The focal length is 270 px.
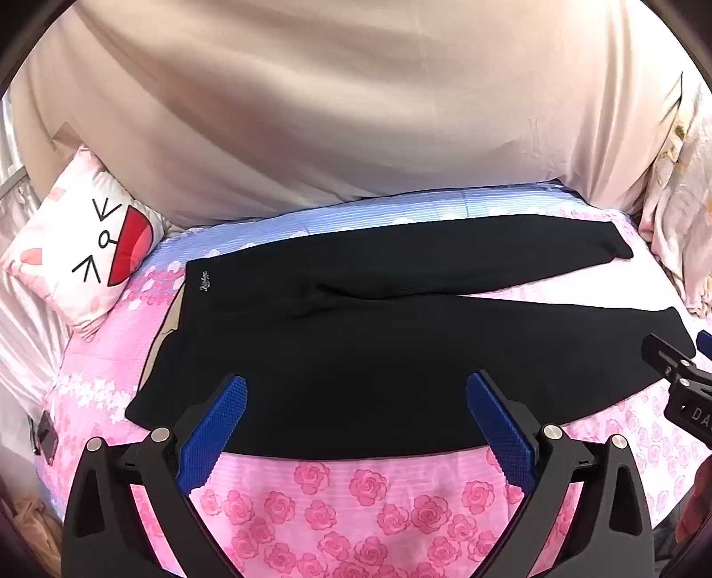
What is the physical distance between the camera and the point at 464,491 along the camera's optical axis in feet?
0.65

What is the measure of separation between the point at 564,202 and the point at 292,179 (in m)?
0.58

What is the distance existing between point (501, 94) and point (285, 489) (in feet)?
1.86

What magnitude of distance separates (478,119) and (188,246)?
630 mm

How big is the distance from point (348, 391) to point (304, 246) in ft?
0.86

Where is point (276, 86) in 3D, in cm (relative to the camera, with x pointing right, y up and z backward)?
(-10.8, 28.4, -27.9)

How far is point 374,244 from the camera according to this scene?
42.1 cm

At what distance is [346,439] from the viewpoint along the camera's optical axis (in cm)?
24.5

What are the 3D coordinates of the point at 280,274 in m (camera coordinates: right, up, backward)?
(-0.114, 0.034, -0.401)

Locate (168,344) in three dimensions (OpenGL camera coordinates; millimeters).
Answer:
(-282, -70, -339)

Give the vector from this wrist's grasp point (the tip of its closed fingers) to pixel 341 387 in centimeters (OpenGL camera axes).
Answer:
(-1.6, -5.9, -14.9)

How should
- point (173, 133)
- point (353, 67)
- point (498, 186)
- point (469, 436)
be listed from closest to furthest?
point (469, 436) → point (353, 67) → point (173, 133) → point (498, 186)

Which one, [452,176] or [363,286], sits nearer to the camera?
[363,286]

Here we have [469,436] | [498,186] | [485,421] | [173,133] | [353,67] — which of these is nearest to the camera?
[485,421]

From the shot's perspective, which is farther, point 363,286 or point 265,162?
point 265,162

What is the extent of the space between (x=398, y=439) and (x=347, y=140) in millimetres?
396

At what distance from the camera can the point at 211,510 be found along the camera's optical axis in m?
0.20

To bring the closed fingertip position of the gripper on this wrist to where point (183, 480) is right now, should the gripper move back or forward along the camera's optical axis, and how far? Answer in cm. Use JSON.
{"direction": "back", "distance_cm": 7.6}

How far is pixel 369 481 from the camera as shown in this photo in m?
0.22

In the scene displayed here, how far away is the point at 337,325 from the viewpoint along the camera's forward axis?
0.33 m

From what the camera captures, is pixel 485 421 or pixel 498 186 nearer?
pixel 485 421

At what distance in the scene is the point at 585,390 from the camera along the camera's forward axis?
0.23m

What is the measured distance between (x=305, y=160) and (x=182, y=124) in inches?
9.31

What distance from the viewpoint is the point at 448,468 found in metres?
0.22

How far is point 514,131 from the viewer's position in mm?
333

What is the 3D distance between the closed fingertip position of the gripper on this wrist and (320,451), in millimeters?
163

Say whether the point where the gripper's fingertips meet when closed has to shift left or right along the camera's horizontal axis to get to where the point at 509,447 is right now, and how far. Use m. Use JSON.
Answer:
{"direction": "right", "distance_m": 0.050}
